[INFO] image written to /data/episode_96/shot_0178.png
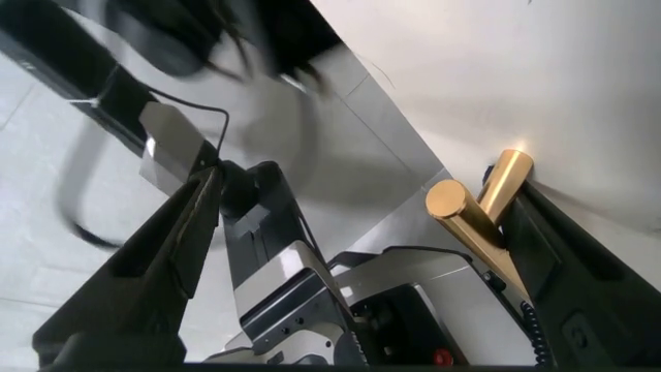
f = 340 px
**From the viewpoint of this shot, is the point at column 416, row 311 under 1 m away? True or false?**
true

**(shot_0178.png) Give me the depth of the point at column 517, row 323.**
0.49 m from the camera.

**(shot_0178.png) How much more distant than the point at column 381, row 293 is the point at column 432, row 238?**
Approximately 0.25 m.

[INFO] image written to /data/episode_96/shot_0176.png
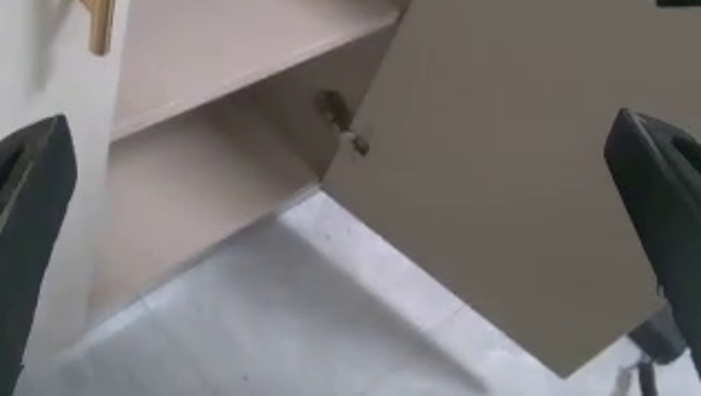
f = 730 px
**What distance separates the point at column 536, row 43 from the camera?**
Roughly 0.69 m.

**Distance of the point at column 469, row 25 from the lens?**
About 0.73 m from the camera.

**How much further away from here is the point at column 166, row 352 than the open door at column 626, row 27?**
About 0.25 m.

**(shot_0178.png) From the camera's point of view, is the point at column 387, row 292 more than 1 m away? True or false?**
false

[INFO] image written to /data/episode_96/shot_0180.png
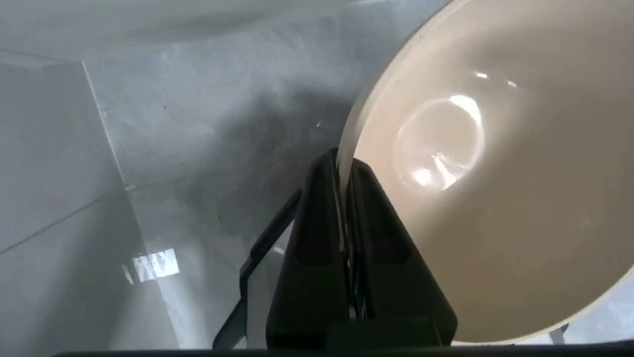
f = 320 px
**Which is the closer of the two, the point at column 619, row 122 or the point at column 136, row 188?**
The point at column 619, row 122 is in front.

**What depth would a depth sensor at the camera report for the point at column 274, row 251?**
Maybe 0.43 m.

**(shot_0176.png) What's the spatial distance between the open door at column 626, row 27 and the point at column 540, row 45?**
Best guess: 0.08 m.

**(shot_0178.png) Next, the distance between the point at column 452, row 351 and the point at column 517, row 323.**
Roughly 0.10 m.

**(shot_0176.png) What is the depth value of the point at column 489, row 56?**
It's 0.73 m away.

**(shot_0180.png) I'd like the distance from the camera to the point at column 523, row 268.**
Depth: 0.15 m.

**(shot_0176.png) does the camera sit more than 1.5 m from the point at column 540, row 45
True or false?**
false

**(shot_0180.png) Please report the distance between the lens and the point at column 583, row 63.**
Estimated at 0.13 m.

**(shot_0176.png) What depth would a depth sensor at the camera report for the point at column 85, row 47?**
I'd estimate 0.40 m.

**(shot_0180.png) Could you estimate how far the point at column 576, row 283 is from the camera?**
0.14 m from the camera.

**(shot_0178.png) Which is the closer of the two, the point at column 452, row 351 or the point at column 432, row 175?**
The nearer one is the point at column 452, row 351.

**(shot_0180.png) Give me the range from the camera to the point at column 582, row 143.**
About 0.14 m.

